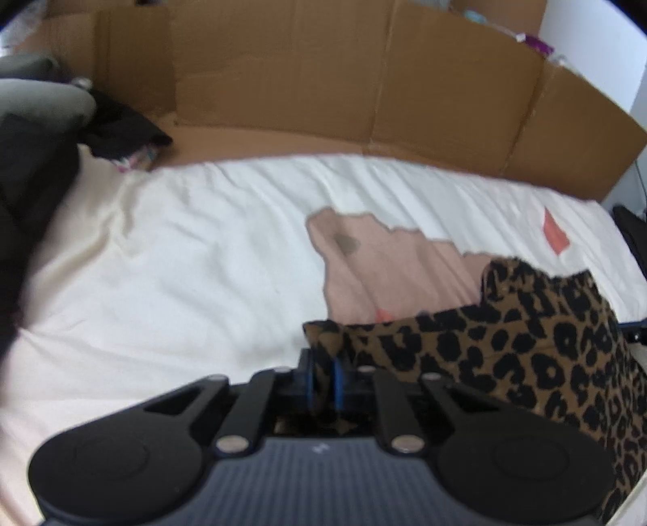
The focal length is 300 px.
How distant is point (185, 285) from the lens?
19.0cm

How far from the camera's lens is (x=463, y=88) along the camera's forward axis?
1.022 ft

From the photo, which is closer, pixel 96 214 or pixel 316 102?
pixel 96 214

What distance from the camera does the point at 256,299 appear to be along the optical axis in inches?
7.53

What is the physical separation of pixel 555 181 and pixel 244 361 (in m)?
0.51

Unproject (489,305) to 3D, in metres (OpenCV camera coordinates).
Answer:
(0.110, 0.014, 0.171)

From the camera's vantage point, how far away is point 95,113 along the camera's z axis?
0.26m

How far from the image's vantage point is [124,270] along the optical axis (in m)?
0.19

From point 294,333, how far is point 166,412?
11.2 centimetres

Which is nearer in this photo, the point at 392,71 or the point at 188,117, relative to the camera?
the point at 392,71

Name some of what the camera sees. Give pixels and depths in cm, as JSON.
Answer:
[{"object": "bed sheet", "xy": [182, 263], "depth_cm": 19.9}, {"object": "leopard cloth", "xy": [525, 344], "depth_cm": 15.3}]

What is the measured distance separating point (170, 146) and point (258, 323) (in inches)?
13.15

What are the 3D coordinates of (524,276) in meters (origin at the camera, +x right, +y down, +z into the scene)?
(0.142, -0.006, 0.172)

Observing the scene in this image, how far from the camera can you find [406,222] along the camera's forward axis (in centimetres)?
25.0

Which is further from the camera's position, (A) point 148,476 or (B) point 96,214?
(B) point 96,214

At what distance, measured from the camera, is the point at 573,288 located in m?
0.17

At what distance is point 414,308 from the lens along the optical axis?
198 mm

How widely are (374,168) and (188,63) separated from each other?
326 mm
